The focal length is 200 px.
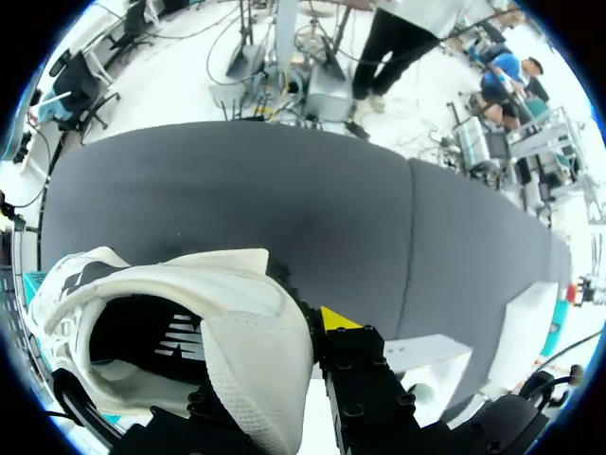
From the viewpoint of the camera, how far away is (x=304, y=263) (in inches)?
11.86

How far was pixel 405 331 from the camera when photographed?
30.7 cm

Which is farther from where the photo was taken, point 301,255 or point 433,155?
point 433,155

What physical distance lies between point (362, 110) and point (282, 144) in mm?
1189

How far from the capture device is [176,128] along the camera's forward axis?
0.302m

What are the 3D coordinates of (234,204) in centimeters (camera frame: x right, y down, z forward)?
(-10.8, -4.4, 29.9)

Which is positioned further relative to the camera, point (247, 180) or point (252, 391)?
point (247, 180)

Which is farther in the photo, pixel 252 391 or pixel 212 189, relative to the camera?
pixel 212 189

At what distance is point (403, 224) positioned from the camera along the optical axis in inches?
12.71

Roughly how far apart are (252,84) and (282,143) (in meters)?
0.855

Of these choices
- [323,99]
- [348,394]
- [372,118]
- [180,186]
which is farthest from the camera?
[372,118]

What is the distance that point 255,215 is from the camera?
11.84 inches

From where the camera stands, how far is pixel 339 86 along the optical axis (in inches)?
32.44

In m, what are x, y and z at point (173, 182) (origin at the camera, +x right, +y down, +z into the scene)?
(-0.229, -0.088, 0.292)

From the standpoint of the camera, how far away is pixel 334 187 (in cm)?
31.7

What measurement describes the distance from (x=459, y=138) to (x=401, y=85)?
0.694 meters

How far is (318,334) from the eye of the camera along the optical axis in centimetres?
9.0

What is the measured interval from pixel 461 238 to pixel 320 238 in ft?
1.047

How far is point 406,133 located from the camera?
1212 mm

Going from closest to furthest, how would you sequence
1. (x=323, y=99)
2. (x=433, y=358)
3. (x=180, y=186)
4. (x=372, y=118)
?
(x=433, y=358), (x=180, y=186), (x=323, y=99), (x=372, y=118)

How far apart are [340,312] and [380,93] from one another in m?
1.436

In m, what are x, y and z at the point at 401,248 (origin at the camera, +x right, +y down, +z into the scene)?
(0.172, 0.028, 0.318)

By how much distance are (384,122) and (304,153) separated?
4.081 ft
